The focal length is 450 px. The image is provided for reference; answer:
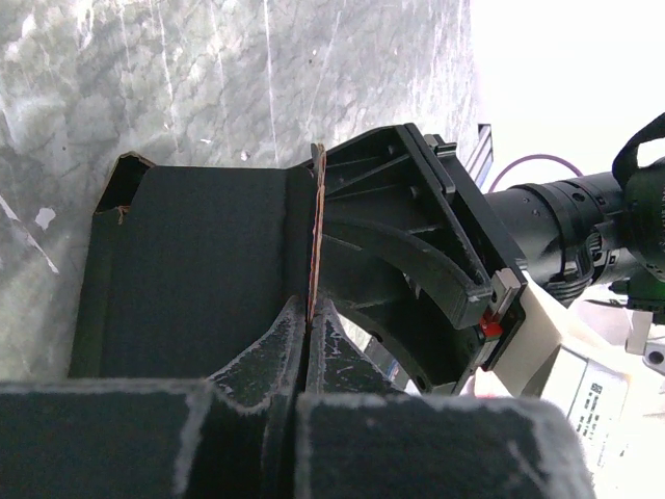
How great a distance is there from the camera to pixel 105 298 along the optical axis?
16.4 centimetres

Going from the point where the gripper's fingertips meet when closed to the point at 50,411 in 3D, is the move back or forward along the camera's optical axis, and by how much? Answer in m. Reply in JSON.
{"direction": "back", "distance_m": 0.116}

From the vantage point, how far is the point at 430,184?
193 mm

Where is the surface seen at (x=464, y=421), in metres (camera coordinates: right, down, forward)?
(0.010, 0.013, 0.033)

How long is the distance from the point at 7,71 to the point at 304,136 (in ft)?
0.575

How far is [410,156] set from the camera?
202 mm

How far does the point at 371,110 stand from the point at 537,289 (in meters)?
0.251

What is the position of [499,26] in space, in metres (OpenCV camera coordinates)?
(0.237, -0.316, 0.634)

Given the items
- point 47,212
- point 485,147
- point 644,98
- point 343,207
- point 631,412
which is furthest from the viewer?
point 485,147

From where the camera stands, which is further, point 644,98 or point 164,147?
point 644,98

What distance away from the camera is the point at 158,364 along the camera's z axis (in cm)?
14.7

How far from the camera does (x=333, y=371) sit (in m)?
0.085

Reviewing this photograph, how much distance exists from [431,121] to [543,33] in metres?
0.261

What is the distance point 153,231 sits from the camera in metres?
0.162

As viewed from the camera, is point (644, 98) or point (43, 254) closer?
point (43, 254)

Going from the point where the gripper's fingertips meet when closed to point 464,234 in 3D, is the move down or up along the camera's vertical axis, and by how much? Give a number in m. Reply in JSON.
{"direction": "up", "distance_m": 0.025}

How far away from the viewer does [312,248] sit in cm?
14.0

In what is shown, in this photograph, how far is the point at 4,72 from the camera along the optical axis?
0.149 m

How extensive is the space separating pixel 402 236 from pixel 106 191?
12.2 cm

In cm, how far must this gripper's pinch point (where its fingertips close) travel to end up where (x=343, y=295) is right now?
7.9

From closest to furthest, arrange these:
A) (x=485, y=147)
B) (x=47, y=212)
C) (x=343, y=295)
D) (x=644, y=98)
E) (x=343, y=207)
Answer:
(x=47, y=212)
(x=343, y=207)
(x=343, y=295)
(x=644, y=98)
(x=485, y=147)

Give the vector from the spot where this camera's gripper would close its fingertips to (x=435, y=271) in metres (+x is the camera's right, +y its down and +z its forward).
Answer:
(0.046, -0.010, 0.026)

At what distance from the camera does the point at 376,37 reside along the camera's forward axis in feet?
1.216

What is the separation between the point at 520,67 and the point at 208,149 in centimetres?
58.7

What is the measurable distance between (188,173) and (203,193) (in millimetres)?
10

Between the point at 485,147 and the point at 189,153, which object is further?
the point at 485,147

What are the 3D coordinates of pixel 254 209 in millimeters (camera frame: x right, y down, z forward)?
(-27, -14, 156)
